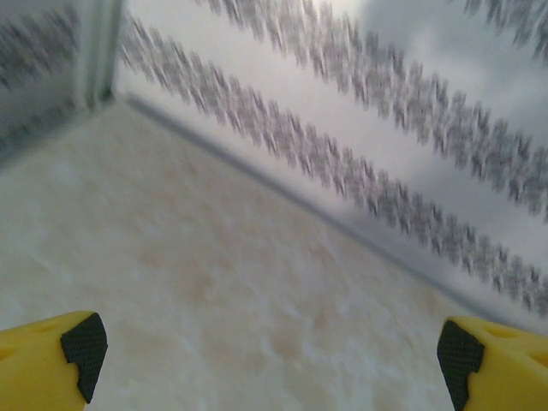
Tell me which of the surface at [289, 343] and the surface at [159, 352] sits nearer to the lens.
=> The surface at [159, 352].
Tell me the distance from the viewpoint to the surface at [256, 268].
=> 0.407 meters.
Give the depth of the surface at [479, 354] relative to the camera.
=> 0.077 meters.
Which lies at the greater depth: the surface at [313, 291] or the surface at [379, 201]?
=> The surface at [379, 201].
